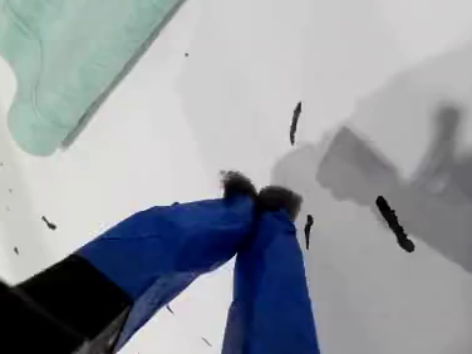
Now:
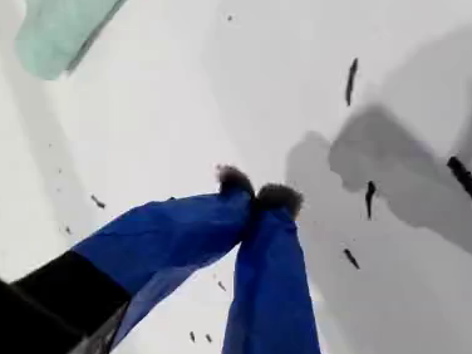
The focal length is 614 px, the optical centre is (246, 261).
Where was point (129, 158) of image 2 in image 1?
[83, 183]
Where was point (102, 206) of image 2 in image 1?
[53, 227]
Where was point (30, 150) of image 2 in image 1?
out of view
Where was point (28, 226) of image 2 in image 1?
out of view
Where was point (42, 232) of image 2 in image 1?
out of view
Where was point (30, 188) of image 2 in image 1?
out of view
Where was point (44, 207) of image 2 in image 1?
out of view
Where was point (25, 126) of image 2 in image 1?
out of view
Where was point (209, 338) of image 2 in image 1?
out of view
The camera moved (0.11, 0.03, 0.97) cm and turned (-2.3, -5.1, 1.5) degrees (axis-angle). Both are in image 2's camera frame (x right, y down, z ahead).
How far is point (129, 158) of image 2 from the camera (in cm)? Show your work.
Match in image 1: (83, 183)
Lens distortion: small
With the camera's turn undone = (83, 183) rotated by (2.3, 5.1, -1.5) degrees = (137, 163)
Shift in x = 137 − 129 = 8 px, too small to triangulate
Depth by eye ≈ 21.8 cm
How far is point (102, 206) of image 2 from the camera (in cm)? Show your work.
Match in image 1: (53, 227)
Lens distortion: small
With the camera's turn undone = (53, 227) rotated by (2.3, 5.1, -1.5) degrees = (110, 208)
Shift in x = 110 − 102 = 8 px, too small to triangulate
Depth by eye ≈ 24.3 cm
